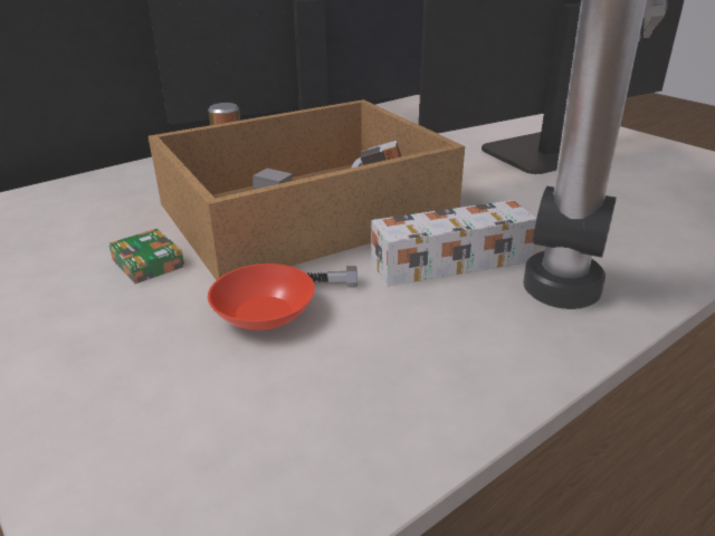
I want to know how far the box @ (146, 256) is from the camera. In centimetres, please.
Roughly 82.3 cm from the viewpoint.
Who's farther from the camera here, the bolt @ (337, 276) or the spot at (615, 92)?
The bolt @ (337, 276).
the depth at the monitor @ (517, 69) in centimetres?
110.0 cm or so.
